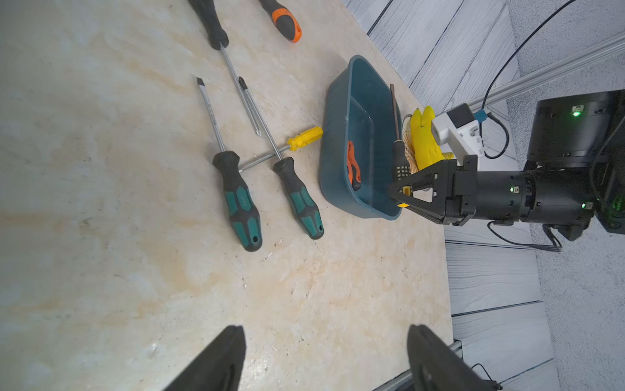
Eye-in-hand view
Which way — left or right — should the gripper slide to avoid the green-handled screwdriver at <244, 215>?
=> right
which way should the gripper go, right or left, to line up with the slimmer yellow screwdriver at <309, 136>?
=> left
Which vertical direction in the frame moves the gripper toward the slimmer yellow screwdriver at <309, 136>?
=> up
